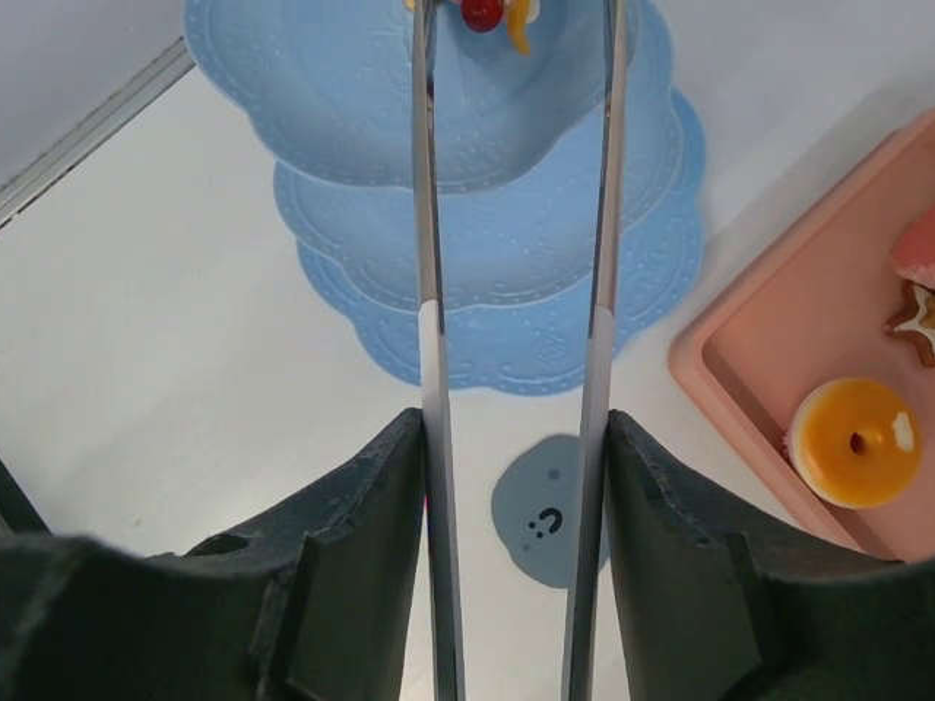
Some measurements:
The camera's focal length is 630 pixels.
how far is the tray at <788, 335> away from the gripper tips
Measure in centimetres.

28.0

